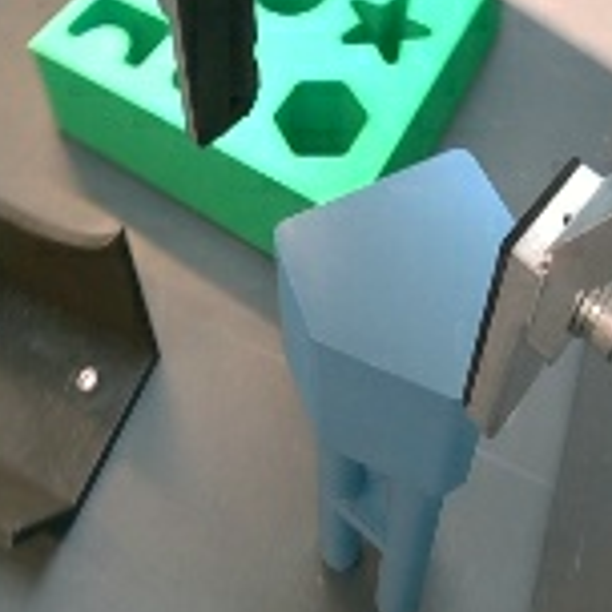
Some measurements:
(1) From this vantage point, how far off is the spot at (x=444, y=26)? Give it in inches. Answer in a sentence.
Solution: From the viewpoint of this photo, the spot at (x=444, y=26) is 15 in away.
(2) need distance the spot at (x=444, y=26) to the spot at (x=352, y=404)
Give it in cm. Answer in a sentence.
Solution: The actual distance between the spot at (x=444, y=26) and the spot at (x=352, y=404) is close to 27 cm.
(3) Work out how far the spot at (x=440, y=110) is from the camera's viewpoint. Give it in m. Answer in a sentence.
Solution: The estimated depth of the spot at (x=440, y=110) from the camera is 0.40 m.
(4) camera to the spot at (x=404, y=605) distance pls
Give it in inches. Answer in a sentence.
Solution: The camera is separated from the spot at (x=404, y=605) by 10 in.
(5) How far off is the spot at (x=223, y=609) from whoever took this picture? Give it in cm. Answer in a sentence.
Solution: Measured from the camera, the spot at (x=223, y=609) is 27 cm away.
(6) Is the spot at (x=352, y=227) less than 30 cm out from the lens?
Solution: yes
